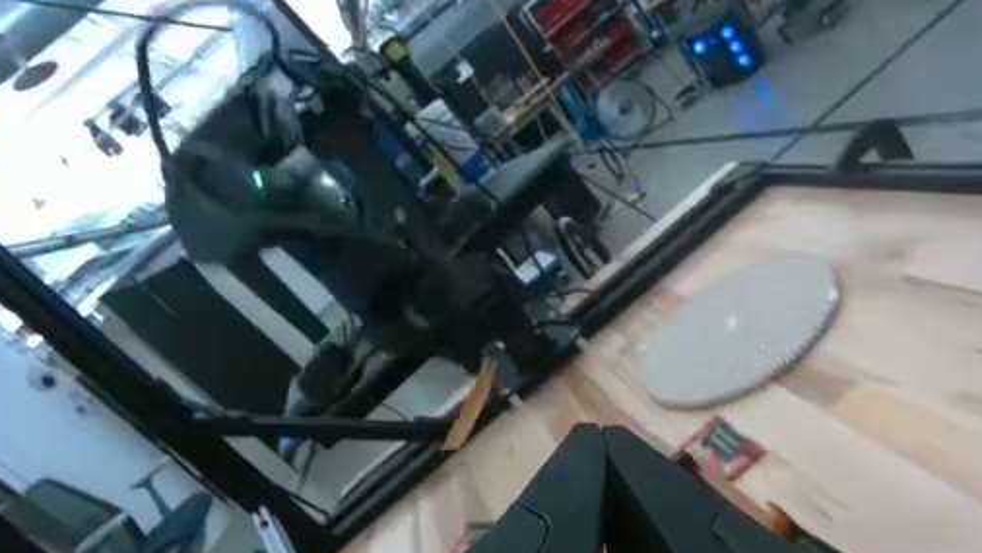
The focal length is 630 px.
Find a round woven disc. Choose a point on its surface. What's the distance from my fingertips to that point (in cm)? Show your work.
Where the fingertips would meet: pixel (602, 445), depth ≈ 10.9 cm
Round woven disc: pixel (746, 326), depth ≈ 55.8 cm
Ahead = object depth − fingertip depth = 55.8 − 10.9 = 44.9 cm
Right of the fingertips ≈ 17.1 cm
Down from the fingertips ≈ -2.8 cm
Straight-line distance = √(ahead² + right² + down²) = √(44.9² + 17.1² + (-2.8)²) = 48.1 cm
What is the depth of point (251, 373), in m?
4.015
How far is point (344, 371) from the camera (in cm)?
45.7
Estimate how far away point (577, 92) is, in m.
4.755
